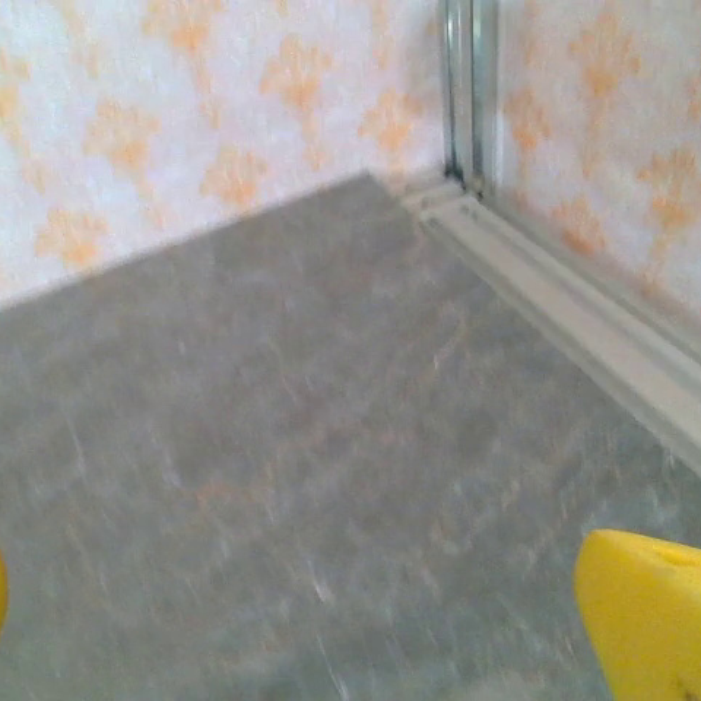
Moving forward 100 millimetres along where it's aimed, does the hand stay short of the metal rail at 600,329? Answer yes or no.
yes
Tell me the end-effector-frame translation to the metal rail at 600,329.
right: 194 millimetres, then down: 71 millimetres, then forward: 250 millimetres
